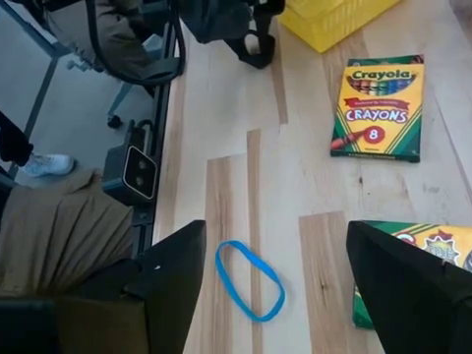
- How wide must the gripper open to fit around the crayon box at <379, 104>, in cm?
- 7.0 centimetres
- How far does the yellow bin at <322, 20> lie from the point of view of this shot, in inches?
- 12.4 inches
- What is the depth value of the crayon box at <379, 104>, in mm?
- 286 millimetres
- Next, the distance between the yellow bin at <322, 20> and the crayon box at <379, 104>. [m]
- 0.105 metres
